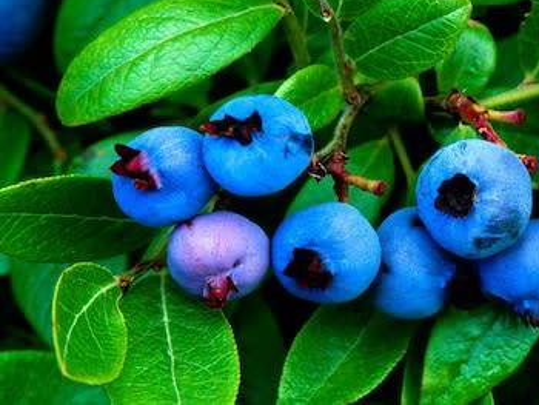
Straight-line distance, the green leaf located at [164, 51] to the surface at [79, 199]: 1.7 centimetres.
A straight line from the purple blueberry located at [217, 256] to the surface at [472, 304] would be 2.7 centimetres long.
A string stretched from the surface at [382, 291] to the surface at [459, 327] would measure 1.1 centimetres.
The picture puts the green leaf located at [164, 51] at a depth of 16.8 centimetres.
